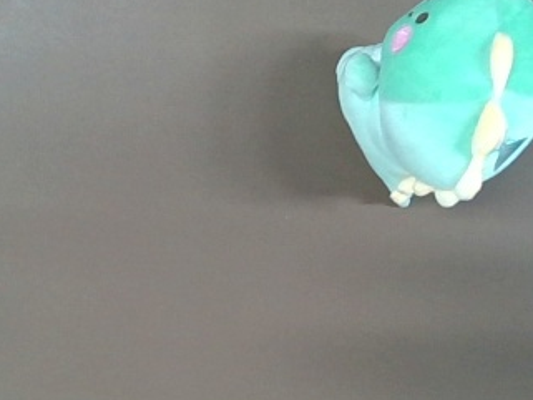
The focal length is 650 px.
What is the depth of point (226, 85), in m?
0.539
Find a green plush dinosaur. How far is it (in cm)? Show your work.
Pixel: (444, 102)
Opposite edges: (407, 13), (507, 166)
Span in the image = sqrt((507 - 407)^2 + (166 - 13)^2) = 183 px
Real span ≈ 10.8 cm
Depth = focal length * real span / span in the image = 650 * 10.8 / 183 = 38.4 cm
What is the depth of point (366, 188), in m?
0.548
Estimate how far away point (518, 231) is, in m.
0.547
